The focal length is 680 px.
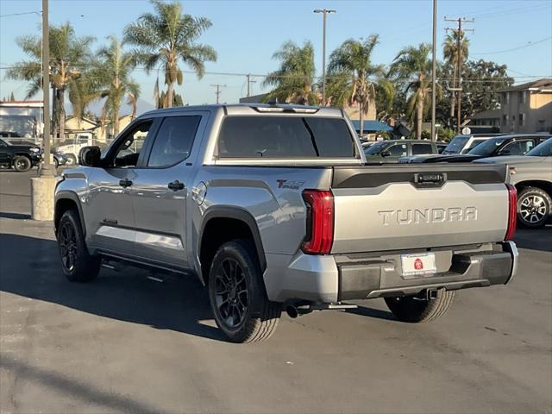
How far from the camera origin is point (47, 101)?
605 inches

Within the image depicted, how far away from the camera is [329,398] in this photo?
4648 millimetres

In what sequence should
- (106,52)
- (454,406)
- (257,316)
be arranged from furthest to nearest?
(106,52), (257,316), (454,406)

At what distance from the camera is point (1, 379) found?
4945 mm

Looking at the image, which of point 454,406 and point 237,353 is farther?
point 237,353

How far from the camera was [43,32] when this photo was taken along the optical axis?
49.0 ft

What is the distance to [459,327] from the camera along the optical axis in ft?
21.2

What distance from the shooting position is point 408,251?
16.5ft

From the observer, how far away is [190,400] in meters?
4.58

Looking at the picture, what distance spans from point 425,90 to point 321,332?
47971 mm

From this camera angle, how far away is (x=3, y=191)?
21547 mm

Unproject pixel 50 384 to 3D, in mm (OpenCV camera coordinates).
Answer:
(-1604, 1260, 4840)

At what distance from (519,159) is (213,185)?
9.12m

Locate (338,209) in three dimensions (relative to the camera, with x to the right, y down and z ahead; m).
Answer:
(0.42, 0.01, 4.61)

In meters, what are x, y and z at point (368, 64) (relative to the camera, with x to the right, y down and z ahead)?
(6.37, -9.80, 46.75)

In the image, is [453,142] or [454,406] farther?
[453,142]

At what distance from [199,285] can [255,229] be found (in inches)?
121

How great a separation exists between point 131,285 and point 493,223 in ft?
14.6

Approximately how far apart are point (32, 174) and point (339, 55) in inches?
933

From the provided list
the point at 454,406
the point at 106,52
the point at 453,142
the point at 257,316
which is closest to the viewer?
the point at 454,406

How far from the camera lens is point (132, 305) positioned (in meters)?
7.11

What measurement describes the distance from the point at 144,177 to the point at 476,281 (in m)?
3.27

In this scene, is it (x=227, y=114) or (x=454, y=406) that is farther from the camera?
(x=227, y=114)
